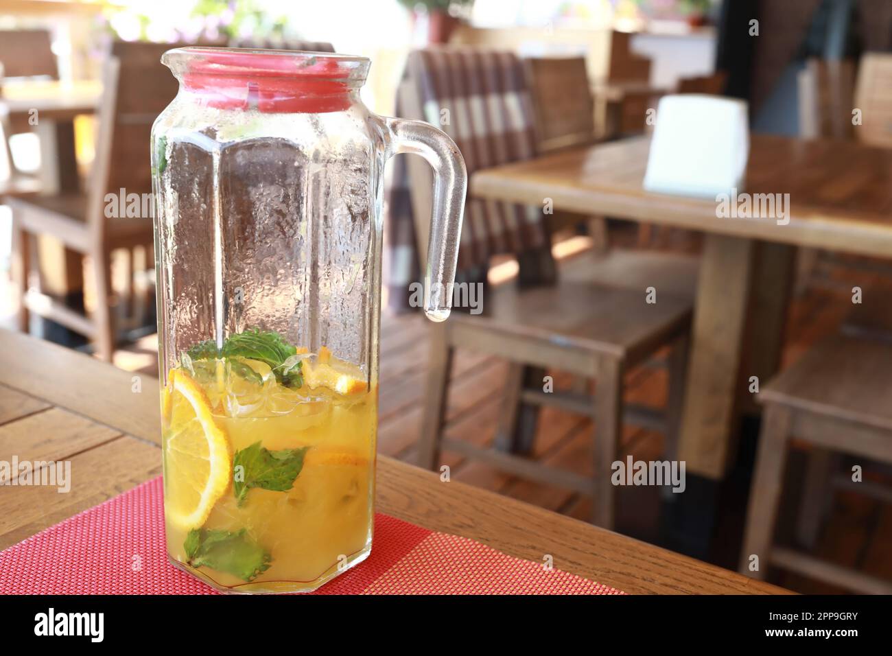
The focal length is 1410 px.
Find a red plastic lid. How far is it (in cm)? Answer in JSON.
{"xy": [268, 77], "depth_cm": 69.0}
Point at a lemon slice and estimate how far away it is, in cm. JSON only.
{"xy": [192, 453], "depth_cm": 73.8}
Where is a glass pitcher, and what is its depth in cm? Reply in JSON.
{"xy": [276, 311], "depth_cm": 73.4}
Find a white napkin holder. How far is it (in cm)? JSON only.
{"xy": [698, 146], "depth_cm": 167.5}
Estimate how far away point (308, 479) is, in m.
0.734
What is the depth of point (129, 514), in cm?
80.9
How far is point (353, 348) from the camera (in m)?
0.757
